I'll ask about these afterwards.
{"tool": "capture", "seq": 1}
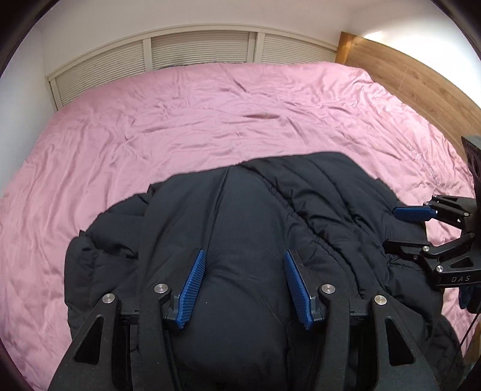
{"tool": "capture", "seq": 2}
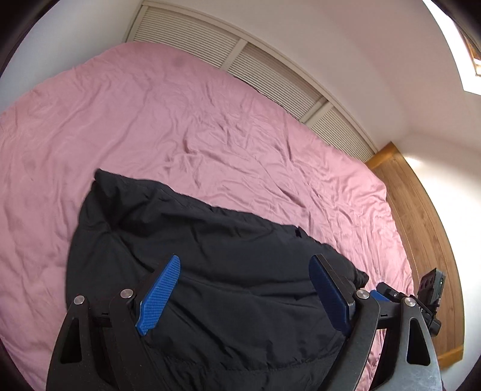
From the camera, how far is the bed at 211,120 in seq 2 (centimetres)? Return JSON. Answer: {"result_cm": 53.2}
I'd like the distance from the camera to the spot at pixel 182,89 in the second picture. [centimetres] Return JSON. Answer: {"result_cm": 54.2}
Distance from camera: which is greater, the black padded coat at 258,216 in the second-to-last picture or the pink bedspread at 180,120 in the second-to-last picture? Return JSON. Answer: {"result": "pink bedspread"}
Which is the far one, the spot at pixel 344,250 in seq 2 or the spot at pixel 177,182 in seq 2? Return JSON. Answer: {"result": "spot at pixel 344,250 in seq 2"}
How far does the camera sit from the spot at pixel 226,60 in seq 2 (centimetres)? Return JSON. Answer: {"result_cm": 92.0}
